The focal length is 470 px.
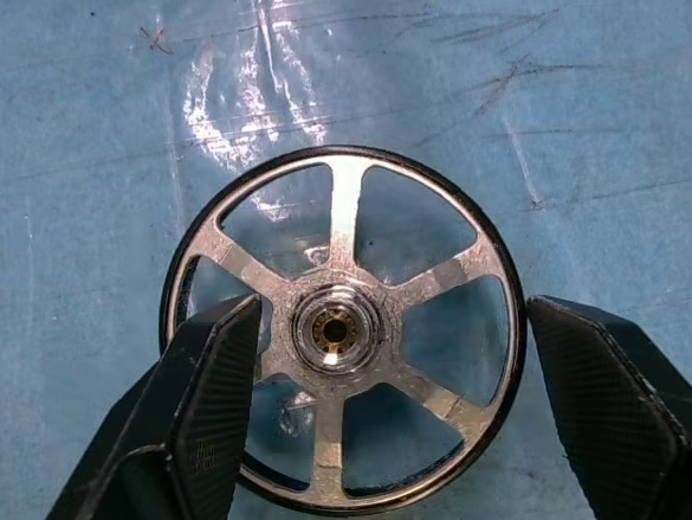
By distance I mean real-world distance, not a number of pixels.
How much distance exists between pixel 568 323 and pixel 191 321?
0.069 m

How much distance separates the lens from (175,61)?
0.472 feet

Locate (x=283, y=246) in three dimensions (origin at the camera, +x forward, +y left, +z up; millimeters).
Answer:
(132, 18, 4)

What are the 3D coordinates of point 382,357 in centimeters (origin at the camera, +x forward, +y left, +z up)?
(9.9, -0.8, -2.1)

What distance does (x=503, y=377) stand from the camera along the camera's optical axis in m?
0.101

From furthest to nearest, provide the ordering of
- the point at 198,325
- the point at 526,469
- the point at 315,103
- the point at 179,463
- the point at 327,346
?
the point at 315,103 > the point at 526,469 > the point at 327,346 > the point at 198,325 > the point at 179,463

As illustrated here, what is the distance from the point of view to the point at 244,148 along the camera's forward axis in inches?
5.45

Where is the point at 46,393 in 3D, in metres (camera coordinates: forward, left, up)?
(0.122, 0.080, -0.036)

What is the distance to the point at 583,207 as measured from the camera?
0.451 feet

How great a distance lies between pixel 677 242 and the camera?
0.136 metres

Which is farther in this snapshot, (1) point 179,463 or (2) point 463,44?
(2) point 463,44

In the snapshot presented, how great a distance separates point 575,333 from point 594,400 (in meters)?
0.012

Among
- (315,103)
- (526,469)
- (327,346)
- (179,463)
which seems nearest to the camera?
(179,463)

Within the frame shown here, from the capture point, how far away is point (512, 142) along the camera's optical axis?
0.463ft

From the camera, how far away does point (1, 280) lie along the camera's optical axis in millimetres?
128

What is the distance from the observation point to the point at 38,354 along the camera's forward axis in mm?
124

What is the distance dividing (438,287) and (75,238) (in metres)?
0.102

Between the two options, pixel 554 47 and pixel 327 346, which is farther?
pixel 554 47

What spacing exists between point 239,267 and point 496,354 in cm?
7.4

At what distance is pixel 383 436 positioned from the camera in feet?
0.399

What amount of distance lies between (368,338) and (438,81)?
0.089 meters

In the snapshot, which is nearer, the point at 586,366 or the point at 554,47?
the point at 586,366

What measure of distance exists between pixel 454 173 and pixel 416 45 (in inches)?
1.74
